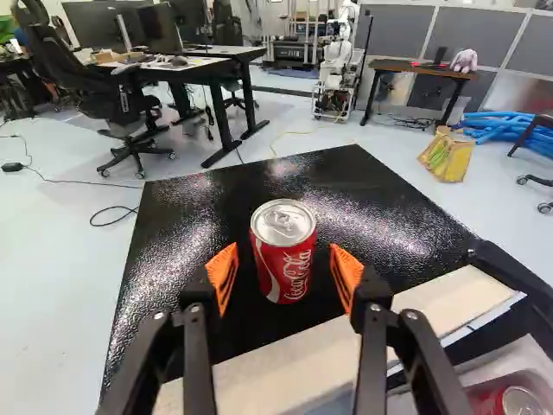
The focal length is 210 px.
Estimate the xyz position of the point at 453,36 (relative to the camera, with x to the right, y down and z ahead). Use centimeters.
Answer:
(193.7, -205.6, 228.2)

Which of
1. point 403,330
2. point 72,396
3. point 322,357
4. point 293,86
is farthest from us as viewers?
point 293,86

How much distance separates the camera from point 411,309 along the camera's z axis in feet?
0.396

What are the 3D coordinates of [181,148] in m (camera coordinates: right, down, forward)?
(-1.109, -0.726, 2.220)

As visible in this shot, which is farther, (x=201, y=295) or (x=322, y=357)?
(x=322, y=357)

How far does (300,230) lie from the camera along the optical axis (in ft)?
0.536

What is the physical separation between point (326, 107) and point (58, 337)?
310.1 cm

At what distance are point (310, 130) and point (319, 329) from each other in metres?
2.669

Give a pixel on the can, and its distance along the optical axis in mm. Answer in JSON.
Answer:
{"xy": [287, 268], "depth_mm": 172}

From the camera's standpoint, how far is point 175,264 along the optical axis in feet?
0.851

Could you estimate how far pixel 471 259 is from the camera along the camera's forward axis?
25.6cm

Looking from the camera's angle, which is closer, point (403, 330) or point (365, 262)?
point (403, 330)

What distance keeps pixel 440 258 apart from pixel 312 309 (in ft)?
0.596

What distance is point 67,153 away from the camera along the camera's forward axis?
2.152m

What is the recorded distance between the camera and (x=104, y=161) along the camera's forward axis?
2018 millimetres

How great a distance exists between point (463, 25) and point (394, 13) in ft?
2.518

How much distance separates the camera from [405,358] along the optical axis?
0.112 metres

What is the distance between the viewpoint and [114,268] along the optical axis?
1146 mm
